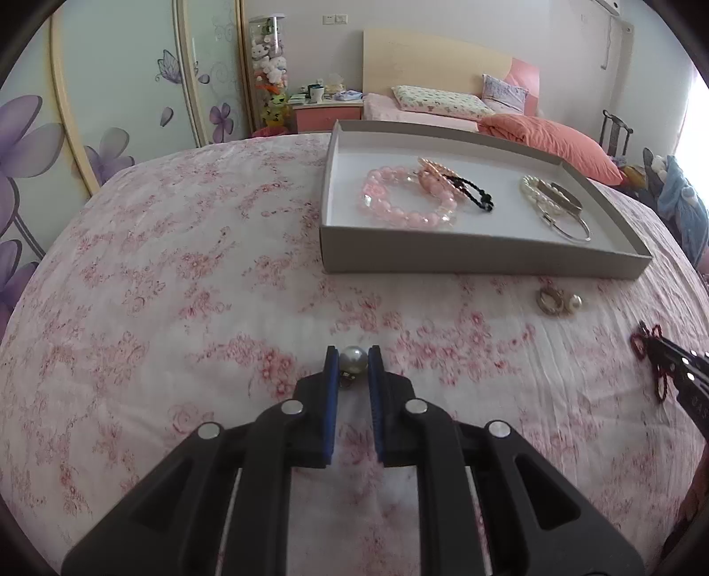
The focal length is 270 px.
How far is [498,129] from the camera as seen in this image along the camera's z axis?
1.040 meters

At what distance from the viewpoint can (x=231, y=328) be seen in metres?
0.137

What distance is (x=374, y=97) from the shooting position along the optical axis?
1.531 metres

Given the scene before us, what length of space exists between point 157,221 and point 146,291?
0.093 meters

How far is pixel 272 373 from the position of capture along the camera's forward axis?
123mm

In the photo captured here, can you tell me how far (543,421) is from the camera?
0.103m

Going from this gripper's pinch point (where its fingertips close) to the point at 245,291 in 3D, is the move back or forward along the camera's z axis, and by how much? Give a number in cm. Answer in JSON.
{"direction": "forward", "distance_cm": 2.3}

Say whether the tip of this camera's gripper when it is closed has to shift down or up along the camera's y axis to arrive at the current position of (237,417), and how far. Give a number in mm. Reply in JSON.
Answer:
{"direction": "down", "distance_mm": 24}

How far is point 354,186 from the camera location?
0.735ft

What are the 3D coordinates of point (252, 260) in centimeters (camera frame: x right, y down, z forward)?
(-6.6, -1.9, 17.0)

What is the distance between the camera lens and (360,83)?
1.611m

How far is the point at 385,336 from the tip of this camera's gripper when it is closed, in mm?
21

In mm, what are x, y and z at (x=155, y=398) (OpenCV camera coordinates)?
(-104, 57, 107)

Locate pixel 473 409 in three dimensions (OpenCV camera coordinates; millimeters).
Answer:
(57, 57, 111)

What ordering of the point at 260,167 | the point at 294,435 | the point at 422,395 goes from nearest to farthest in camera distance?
the point at 294,435
the point at 422,395
the point at 260,167

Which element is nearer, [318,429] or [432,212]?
[318,429]

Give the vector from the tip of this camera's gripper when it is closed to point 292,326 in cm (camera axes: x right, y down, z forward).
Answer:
(-3.2, -1.5, 0.9)

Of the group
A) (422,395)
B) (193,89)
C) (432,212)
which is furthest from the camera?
(193,89)

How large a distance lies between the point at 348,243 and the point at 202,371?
0.102 metres

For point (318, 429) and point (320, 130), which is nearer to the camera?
point (318, 429)

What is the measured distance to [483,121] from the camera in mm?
1164

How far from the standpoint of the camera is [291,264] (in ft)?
0.550

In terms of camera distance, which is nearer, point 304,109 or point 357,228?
point 357,228

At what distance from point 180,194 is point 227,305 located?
0.176 m

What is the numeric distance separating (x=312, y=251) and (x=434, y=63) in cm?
211.5

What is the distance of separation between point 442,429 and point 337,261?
11.0cm

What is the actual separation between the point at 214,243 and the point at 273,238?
0.047 m
